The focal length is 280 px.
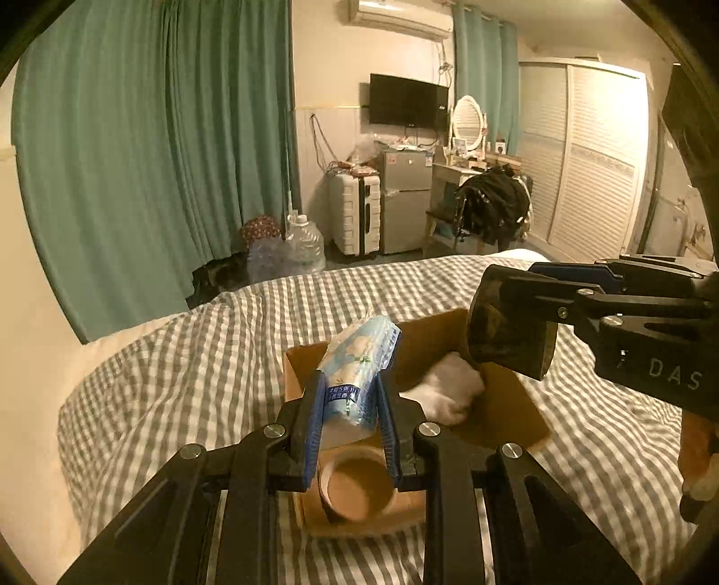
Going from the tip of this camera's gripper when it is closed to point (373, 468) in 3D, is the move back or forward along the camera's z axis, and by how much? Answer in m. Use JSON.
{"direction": "forward", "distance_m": 0.132}

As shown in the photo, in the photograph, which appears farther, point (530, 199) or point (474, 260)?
point (530, 199)

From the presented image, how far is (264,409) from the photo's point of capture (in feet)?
1.002

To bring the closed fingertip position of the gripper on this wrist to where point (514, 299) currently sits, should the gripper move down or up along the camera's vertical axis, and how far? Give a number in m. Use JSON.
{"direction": "up", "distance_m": 0.039}

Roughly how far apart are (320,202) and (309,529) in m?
2.211

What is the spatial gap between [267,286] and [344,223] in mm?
1454

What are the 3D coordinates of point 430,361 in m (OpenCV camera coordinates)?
(0.104, 0.068, 0.340)

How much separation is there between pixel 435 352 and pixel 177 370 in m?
0.310

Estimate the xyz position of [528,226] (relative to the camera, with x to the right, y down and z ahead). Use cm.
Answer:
(111.9, -51.2, 140.7)

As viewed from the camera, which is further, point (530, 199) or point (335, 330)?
point (530, 199)

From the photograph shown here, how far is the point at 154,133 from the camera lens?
110.6 centimetres

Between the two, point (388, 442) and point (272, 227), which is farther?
point (272, 227)

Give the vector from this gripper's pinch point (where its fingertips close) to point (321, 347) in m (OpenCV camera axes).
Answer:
(-0.028, 0.007, 0.163)

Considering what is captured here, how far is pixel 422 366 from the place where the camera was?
13.48 inches

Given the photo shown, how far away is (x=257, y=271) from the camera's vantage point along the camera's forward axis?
1.751 metres

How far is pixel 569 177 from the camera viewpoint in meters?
1.707

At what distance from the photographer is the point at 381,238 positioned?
2038 mm

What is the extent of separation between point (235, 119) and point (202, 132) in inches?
10.50

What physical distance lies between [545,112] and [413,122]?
4.723 feet

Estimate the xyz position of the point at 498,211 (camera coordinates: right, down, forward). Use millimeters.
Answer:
(789, -512, 1244)

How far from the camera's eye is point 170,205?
1466 mm

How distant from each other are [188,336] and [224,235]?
2022mm

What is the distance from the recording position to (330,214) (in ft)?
7.075

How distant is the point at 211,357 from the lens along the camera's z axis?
0.289 metres

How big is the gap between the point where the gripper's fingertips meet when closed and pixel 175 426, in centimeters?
19.1

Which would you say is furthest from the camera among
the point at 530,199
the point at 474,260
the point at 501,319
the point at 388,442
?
the point at 530,199

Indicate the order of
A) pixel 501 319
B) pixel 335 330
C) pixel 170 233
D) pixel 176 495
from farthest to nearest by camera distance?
pixel 170 233 > pixel 335 330 > pixel 501 319 > pixel 176 495
